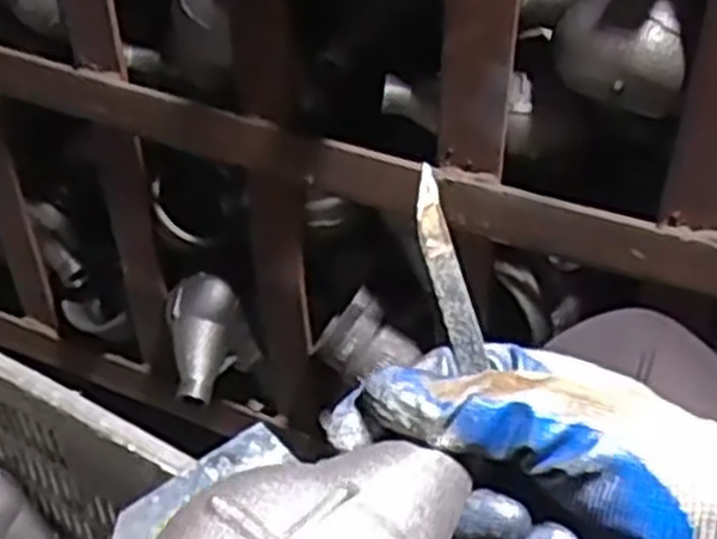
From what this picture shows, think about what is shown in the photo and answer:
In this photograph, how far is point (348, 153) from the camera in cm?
57.5

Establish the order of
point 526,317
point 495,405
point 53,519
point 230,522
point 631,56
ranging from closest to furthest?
1. point 230,522
2. point 495,405
3. point 631,56
4. point 526,317
5. point 53,519

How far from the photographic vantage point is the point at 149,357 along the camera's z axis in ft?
2.79

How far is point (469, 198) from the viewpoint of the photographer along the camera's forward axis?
1.823 feet

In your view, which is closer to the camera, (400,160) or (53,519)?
(400,160)

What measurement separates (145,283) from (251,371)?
4.43 inches

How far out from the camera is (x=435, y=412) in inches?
11.46

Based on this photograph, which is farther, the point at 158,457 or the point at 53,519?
the point at 53,519

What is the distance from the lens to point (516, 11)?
1.585ft

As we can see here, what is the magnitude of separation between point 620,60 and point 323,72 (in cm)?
18.8

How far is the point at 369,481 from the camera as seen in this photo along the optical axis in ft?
0.92

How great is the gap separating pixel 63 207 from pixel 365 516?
2.047ft

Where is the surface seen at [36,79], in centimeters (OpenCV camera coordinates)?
(-22.3, -13.2, 66.2)

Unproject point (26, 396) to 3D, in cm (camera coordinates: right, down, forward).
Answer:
(-23.4, 8.9, 68.7)

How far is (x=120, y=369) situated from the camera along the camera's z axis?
0.88 meters

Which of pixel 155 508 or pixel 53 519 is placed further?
pixel 53 519

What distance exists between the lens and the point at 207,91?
0.62 meters

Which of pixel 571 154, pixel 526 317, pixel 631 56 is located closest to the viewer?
pixel 631 56

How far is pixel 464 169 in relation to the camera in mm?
551

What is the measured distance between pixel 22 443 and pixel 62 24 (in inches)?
13.11

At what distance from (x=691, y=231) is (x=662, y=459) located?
252mm

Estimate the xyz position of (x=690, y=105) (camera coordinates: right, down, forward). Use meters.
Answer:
(0.166, -0.082, 0.467)

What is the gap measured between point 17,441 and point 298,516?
56.4 cm
